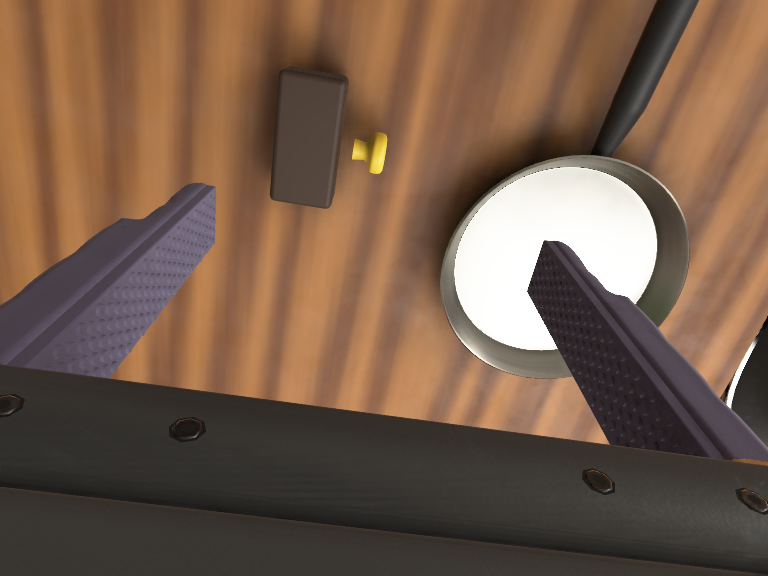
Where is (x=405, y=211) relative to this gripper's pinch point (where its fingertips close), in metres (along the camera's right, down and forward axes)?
(0.019, -0.041, 0.197)

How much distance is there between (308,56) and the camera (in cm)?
35.5

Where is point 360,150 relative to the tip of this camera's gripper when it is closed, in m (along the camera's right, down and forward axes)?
(-0.014, -0.075, 0.146)

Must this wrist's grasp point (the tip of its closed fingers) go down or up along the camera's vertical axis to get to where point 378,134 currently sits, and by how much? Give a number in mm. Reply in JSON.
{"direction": "up", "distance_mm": 85}

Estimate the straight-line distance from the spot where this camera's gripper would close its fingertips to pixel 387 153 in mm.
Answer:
195

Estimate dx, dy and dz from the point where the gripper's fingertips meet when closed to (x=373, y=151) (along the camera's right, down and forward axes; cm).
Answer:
(-0.5, -7.3, 14.0)

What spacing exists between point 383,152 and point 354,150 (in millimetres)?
21

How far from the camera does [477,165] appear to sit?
389 millimetres

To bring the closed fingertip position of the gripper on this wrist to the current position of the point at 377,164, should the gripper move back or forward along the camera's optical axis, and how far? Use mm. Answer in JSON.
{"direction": "forward", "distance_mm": 144}

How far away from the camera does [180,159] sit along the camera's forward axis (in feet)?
1.27

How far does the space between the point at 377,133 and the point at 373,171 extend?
1.00 inches

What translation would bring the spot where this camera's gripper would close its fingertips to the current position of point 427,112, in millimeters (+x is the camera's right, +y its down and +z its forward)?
(33, -107, 164)

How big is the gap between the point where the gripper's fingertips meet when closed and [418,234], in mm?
210

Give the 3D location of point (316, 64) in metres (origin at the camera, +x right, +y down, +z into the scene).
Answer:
(-0.047, -0.154, 0.357)

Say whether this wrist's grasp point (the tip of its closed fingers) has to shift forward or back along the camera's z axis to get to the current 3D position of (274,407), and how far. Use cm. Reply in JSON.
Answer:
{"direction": "back", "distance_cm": 13.0}

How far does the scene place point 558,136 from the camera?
1.244ft

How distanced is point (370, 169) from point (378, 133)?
2.5 centimetres

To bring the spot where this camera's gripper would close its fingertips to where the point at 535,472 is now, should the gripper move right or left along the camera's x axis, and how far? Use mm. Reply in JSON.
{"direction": "right", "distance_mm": 24}

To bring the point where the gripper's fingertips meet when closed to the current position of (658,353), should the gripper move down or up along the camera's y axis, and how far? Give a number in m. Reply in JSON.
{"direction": "down", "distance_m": 0.036}

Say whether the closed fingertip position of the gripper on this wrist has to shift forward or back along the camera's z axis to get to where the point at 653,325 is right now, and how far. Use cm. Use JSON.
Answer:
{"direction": "back", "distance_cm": 5.7}
